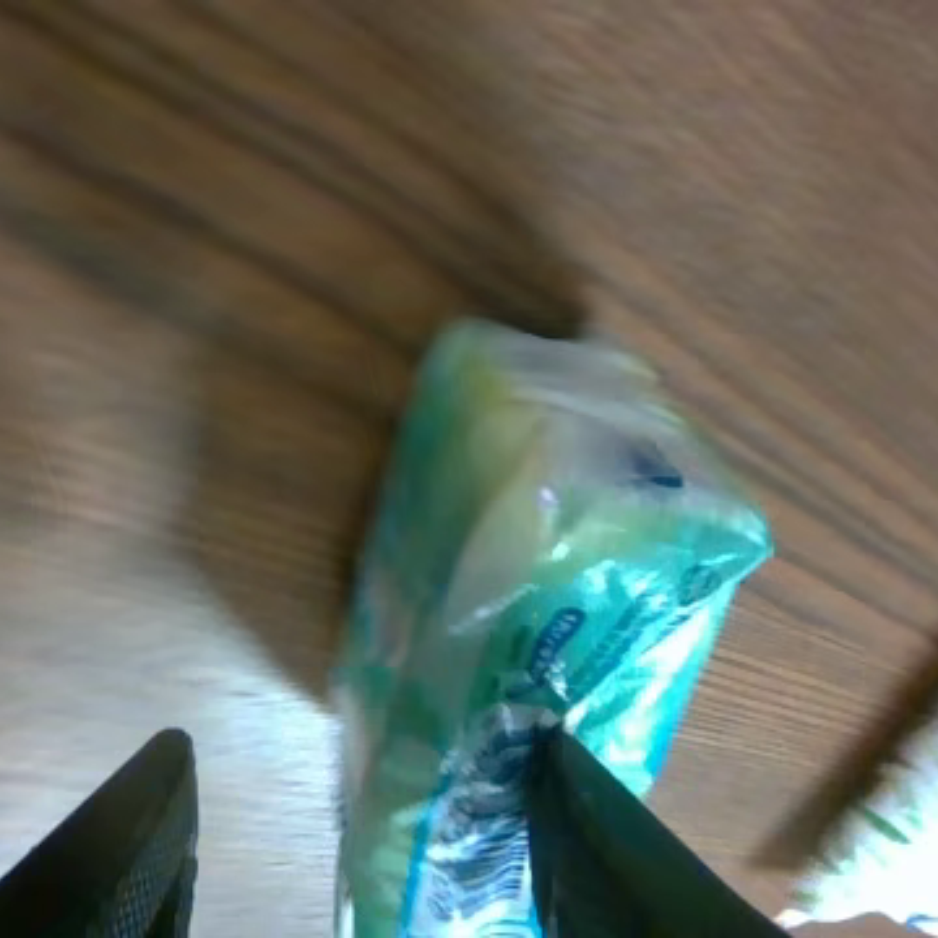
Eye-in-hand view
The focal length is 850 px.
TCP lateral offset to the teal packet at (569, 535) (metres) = 0.021 right
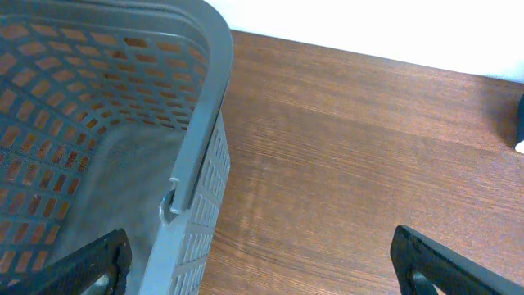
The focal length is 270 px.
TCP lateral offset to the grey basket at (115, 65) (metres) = 0.177 left
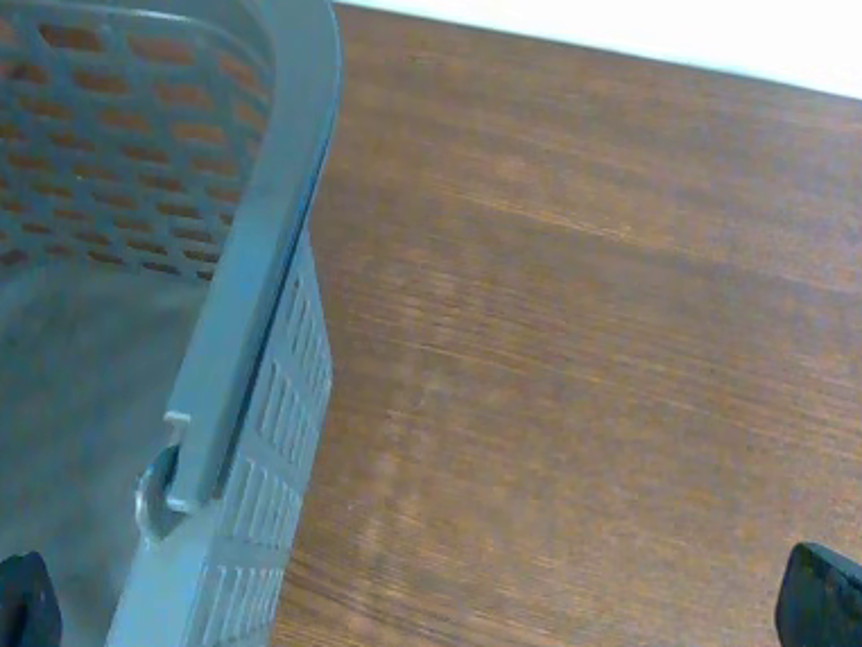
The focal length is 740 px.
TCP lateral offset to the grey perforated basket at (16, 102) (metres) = 0.177 left
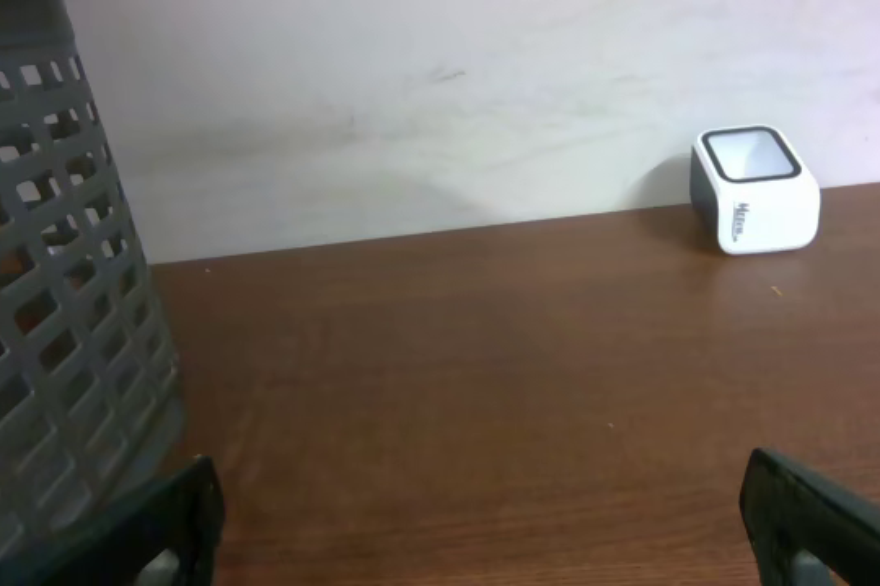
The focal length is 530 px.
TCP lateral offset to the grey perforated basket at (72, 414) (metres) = 0.209 left
